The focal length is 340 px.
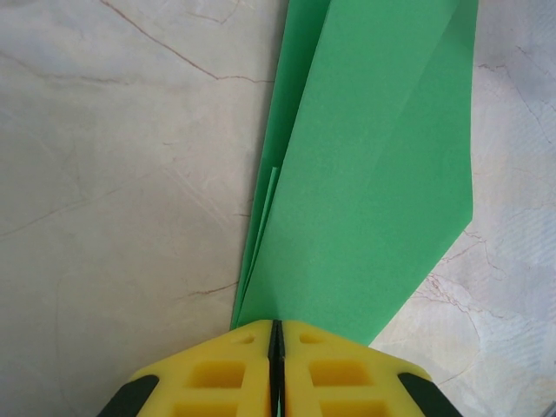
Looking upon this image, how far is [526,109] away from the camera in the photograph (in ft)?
0.62

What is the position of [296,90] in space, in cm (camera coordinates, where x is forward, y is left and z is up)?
(8.8, -0.6, 3.1)

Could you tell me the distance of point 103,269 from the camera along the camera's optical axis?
67 millimetres

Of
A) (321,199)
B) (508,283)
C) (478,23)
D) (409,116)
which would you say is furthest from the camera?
(508,283)

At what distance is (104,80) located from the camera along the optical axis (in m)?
0.06

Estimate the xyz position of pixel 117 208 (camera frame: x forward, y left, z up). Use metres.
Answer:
(0.067, 0.031, 0.000)

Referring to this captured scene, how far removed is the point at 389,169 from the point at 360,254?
0.101 ft

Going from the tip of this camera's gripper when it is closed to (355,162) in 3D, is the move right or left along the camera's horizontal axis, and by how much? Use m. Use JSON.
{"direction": "right", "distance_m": 0.024}

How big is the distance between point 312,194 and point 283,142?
0.055 ft

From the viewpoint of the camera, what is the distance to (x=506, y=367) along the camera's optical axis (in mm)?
218

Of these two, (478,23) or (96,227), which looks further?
(478,23)

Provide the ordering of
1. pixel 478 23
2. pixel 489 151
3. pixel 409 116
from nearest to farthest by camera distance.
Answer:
pixel 409 116, pixel 478 23, pixel 489 151

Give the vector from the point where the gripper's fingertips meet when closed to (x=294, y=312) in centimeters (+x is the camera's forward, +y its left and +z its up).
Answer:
(0.3, -0.5, 0.6)

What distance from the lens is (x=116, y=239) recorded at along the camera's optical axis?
6.8cm

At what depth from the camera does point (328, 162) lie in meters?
0.10

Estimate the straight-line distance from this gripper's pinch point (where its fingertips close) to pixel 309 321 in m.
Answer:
0.01

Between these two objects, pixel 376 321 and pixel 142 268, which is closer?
pixel 142 268

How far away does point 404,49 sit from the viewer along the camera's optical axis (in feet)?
0.37

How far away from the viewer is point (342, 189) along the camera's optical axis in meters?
0.10

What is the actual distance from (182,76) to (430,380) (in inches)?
3.01

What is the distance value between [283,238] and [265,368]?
3.4 centimetres

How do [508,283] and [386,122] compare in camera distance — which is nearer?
[386,122]

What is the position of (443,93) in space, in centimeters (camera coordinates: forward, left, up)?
(13.3, -6.7, 4.6)

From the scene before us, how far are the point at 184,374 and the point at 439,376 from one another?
0.15 metres

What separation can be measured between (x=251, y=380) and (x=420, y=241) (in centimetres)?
9.7

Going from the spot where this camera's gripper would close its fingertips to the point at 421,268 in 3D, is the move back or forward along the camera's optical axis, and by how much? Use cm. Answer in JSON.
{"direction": "forward", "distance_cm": 4.6}

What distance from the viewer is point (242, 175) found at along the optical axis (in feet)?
0.27
